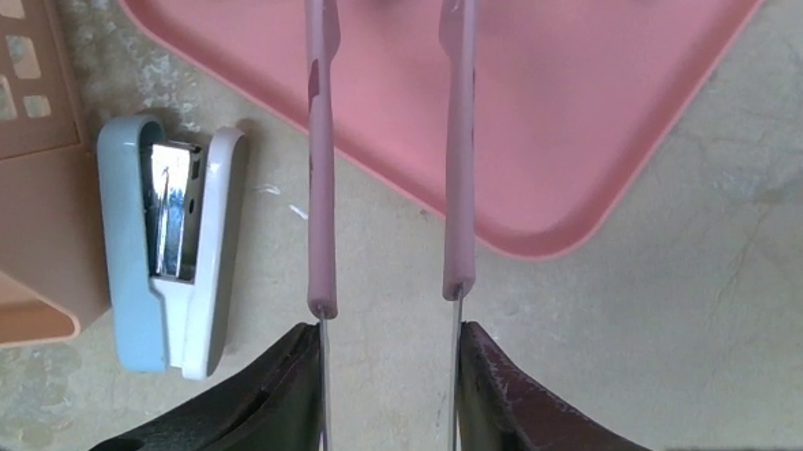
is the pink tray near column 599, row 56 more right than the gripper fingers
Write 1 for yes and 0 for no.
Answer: 1
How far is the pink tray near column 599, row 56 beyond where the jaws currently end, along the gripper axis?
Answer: 5.2 inches
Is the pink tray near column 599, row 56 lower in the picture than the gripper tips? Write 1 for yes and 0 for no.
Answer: 0
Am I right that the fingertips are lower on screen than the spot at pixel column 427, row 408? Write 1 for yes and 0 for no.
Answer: 0
